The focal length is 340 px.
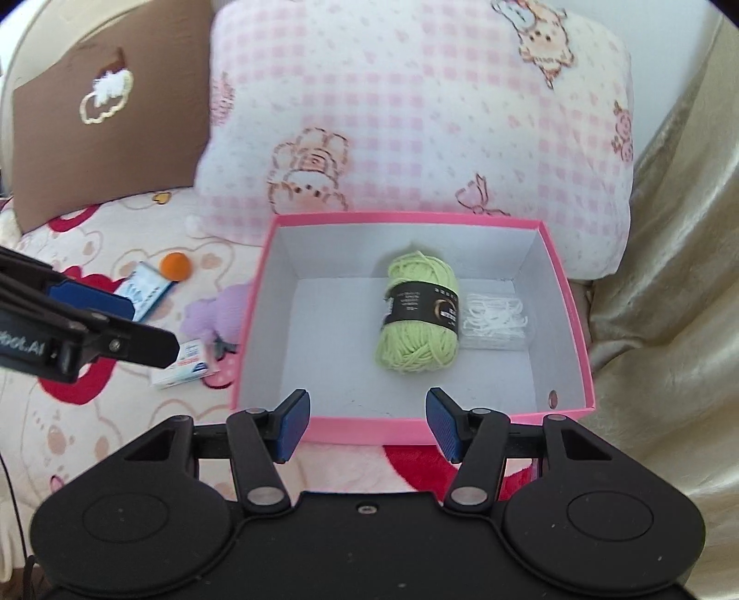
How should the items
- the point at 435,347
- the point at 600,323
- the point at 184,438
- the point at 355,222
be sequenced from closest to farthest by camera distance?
the point at 184,438 < the point at 435,347 < the point at 355,222 < the point at 600,323

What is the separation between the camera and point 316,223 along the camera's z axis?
340 millimetres

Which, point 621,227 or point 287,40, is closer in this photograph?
point 287,40

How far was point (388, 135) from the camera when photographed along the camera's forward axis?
365mm

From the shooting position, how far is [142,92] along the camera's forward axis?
35.3 centimetres

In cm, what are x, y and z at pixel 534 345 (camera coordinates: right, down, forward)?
(18.4, 2.8, 34.5)

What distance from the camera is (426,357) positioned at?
312 millimetres

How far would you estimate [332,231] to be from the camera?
35.1 centimetres

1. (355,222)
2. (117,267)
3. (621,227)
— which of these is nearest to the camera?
(355,222)

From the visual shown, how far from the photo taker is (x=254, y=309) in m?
0.287

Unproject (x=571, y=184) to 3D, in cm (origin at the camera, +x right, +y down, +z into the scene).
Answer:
(25.6, -17.0, 35.2)

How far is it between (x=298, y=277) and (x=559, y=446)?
1.262 feet

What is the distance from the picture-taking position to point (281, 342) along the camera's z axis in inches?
14.24

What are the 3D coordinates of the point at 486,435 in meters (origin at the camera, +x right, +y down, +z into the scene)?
(0.031, 0.030, 0.082)

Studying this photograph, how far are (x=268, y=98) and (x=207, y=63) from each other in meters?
0.140

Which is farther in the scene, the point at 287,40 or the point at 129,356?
the point at 287,40

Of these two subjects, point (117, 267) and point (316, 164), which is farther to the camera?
point (117, 267)

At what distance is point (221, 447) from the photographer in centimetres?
8.6

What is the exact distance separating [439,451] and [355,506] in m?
0.284

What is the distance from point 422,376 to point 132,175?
1.891ft

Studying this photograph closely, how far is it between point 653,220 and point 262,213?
65.4 cm

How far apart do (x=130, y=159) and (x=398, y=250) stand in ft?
1.583

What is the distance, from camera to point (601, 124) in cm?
30.7
